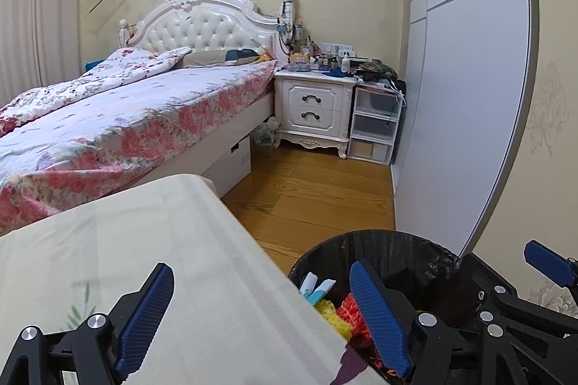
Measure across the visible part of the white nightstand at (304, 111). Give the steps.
Real size ≈ 50.7 cm
Opposite edges: (274, 108), (350, 117)
Size in pixels = √((350 − 274)² + (117 − 108)²) = 77 px
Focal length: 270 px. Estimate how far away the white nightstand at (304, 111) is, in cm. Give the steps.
Distance = focal length × real size ÷ size in pixels = 270 × 50.7 ÷ 77 = 177.8 cm
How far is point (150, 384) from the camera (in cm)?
13.1
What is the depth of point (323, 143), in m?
1.76
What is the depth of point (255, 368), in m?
0.15
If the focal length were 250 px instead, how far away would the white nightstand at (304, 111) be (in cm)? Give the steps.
Distance = focal length × real size ÷ size in pixels = 250 × 50.7 ÷ 77 = 164.6 cm
